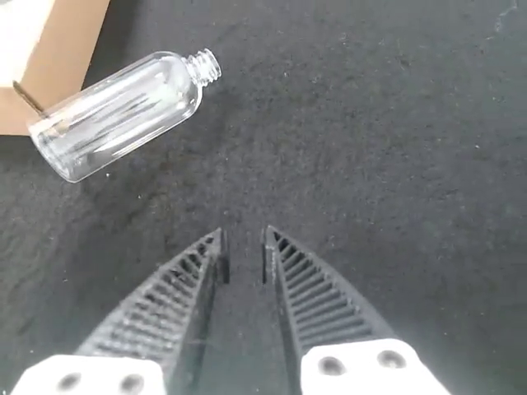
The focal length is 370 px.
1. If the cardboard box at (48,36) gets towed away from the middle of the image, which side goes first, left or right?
Left.
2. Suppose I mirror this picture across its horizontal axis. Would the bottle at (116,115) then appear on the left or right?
Left.
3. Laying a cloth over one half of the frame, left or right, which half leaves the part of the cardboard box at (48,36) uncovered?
Right.
